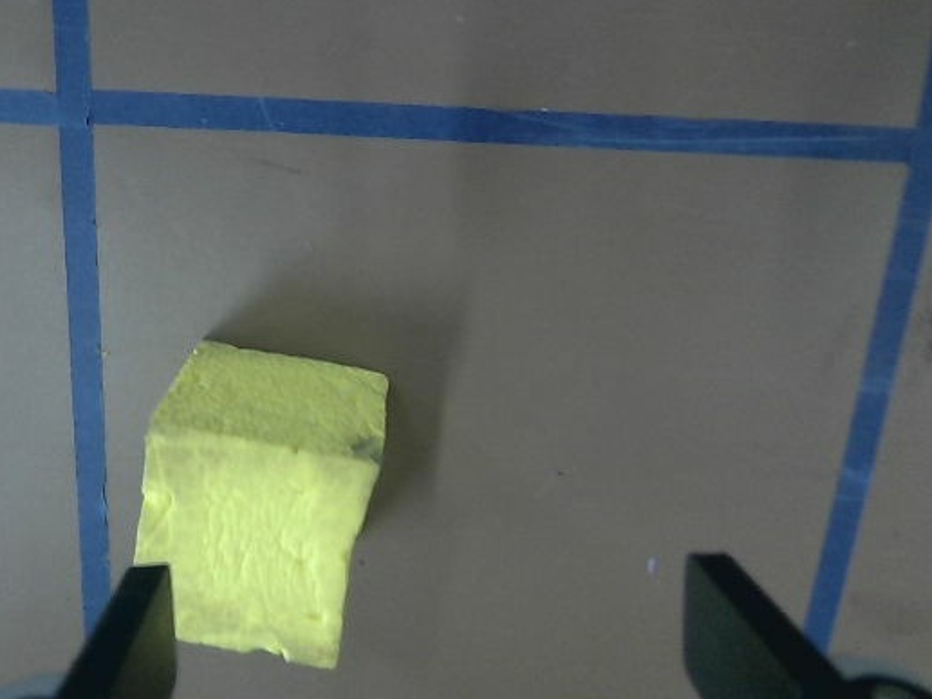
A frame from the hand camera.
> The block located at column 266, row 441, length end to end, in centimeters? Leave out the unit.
8.0
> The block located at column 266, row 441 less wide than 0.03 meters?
No.
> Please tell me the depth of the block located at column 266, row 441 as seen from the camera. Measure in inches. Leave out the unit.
8.0
